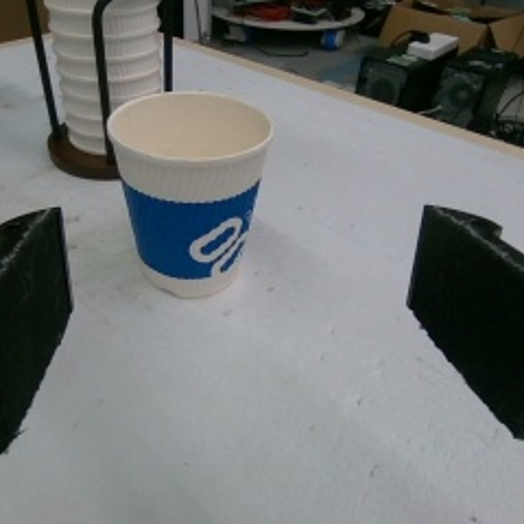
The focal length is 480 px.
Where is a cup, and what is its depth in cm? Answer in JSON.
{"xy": [188, 136], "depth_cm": 26.1}
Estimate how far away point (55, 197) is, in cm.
34.1
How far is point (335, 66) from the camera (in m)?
2.609
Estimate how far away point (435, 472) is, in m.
0.190
